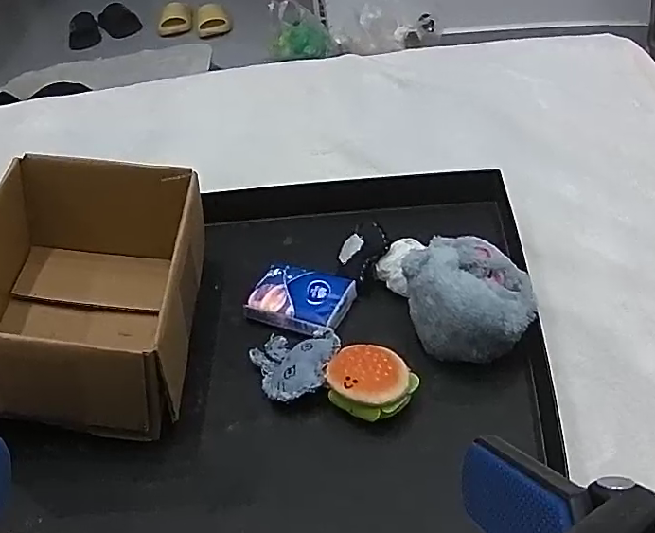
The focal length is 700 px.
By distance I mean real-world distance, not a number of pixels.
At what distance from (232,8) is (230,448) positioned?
6.766 ft

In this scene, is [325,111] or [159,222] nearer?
[159,222]

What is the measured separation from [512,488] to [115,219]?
1.569ft

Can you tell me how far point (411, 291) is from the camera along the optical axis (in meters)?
0.490

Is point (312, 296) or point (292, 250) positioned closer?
point (312, 296)

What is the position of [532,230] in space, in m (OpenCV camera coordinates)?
(0.176, -0.030, 0.587)

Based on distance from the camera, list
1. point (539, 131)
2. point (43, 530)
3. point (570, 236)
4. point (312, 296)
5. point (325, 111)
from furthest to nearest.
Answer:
point (325, 111) → point (539, 131) → point (570, 236) → point (312, 296) → point (43, 530)

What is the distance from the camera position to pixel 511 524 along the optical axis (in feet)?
0.366

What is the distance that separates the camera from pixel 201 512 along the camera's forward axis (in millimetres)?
418

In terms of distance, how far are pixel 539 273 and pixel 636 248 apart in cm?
9.0

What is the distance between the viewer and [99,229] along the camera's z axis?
0.544m

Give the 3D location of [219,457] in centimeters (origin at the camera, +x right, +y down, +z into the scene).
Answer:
(-6.9, 12.5, 44.7)

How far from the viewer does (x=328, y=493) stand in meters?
0.421

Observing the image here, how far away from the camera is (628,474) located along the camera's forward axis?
1.322ft

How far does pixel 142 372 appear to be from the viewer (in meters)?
0.400

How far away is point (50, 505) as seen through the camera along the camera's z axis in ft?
1.399

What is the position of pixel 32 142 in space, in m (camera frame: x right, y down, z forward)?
(-0.369, -0.159, 0.829)

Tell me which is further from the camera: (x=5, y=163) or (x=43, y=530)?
(x=5, y=163)

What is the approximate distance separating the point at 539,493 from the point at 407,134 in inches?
25.69

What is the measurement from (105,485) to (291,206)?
0.971ft

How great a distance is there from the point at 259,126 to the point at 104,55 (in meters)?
1.556

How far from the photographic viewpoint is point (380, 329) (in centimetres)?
52.1

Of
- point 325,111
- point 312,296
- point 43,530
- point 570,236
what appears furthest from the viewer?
point 325,111
